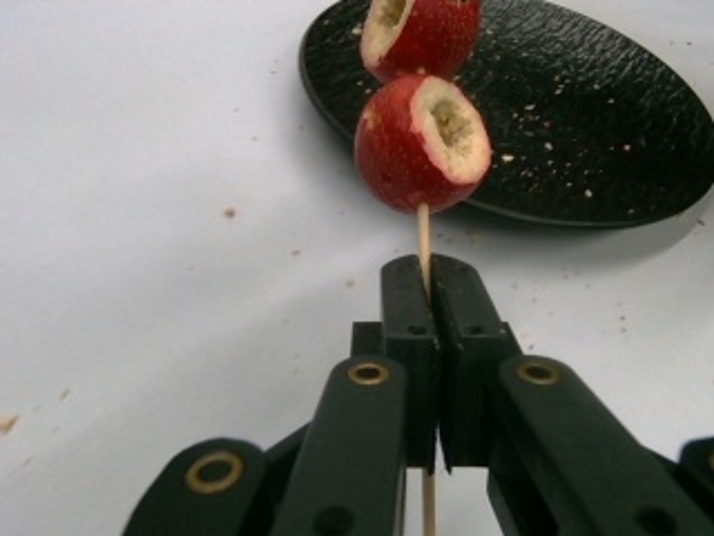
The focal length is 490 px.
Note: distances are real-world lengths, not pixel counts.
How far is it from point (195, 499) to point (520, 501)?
4.3cm

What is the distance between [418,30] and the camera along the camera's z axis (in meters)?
0.09

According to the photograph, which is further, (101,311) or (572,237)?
(572,237)

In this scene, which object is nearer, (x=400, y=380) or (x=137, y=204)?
(x=400, y=380)

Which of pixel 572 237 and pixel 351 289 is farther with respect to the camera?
pixel 572 237

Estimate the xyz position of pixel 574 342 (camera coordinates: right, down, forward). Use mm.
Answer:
(78, 27, 170)

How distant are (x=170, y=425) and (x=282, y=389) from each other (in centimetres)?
3.2

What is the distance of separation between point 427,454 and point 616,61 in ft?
0.93

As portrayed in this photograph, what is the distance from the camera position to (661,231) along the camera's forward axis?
8.36 inches

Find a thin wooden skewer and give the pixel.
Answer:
(422,237)

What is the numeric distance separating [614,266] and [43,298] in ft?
0.69

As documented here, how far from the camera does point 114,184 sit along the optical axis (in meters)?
0.20

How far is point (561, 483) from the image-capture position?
0.167 feet

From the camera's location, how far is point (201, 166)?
0.21m

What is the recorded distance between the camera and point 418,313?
0.269 ft

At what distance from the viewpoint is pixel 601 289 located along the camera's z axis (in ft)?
0.61

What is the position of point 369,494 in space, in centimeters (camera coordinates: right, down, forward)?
(0.1, 2.3, 4.9)

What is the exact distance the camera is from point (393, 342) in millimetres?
76
